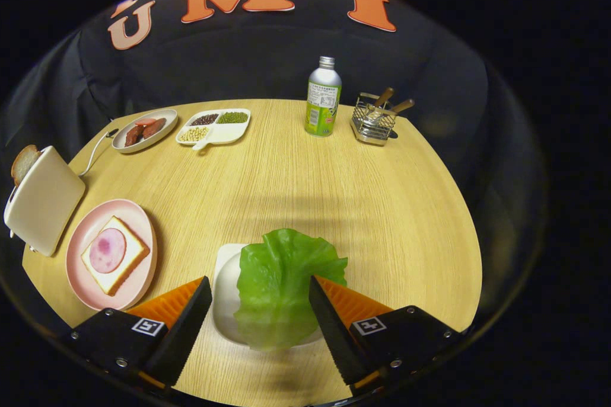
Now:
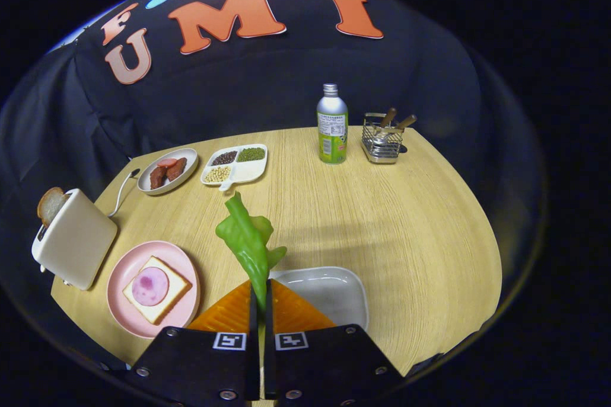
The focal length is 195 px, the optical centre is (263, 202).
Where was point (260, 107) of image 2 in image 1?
[251, 75]
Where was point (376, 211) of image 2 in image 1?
[357, 188]
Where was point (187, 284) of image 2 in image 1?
[144, 248]
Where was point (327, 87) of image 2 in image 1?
[323, 59]
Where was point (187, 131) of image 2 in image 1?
[172, 94]
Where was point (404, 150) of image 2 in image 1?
[394, 135]
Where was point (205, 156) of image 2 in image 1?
[185, 117]
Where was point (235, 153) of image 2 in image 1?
[217, 116]
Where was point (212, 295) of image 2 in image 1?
[170, 263]
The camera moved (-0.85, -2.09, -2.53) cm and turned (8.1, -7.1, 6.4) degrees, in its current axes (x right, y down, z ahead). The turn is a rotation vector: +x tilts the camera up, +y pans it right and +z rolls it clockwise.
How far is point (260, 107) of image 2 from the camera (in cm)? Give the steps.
Same point in image 1: (251, 75)
Lens distortion: too large to triangulate
Depth: about 60.5 cm
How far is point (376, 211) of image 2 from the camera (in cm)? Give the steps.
Same point in image 1: (357, 188)
Lens distortion: too large to triangulate
Depth: about 28.4 cm
